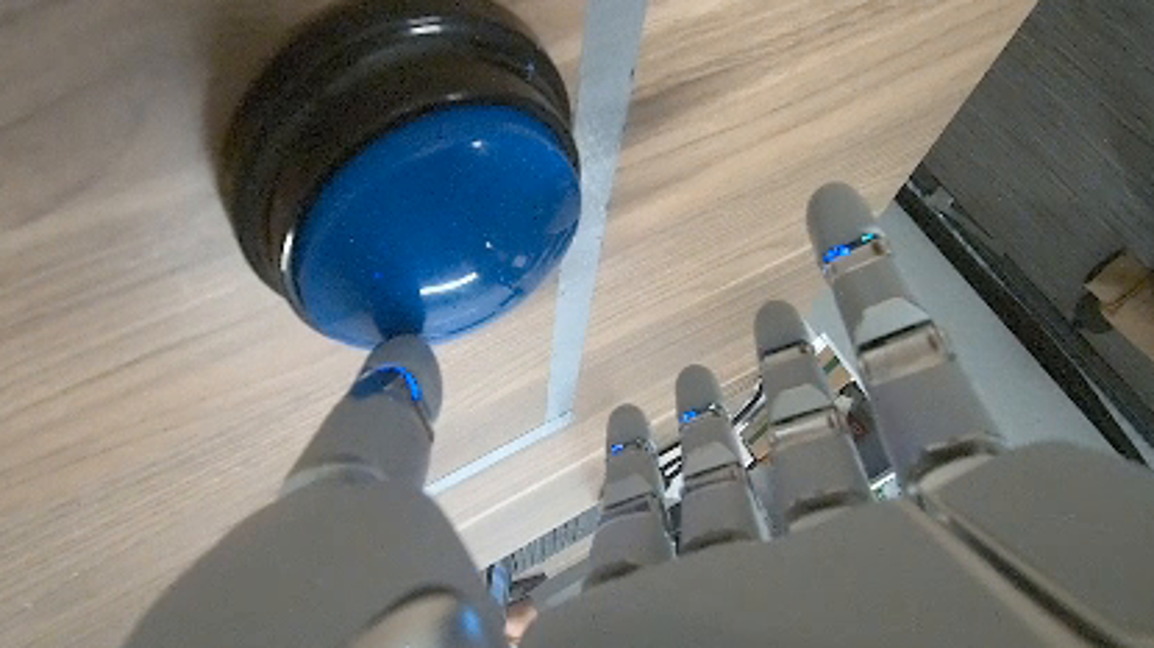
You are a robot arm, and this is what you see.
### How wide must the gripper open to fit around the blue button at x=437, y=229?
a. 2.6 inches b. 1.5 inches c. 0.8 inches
a

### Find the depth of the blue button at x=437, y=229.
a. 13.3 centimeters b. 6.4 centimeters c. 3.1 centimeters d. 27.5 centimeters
a

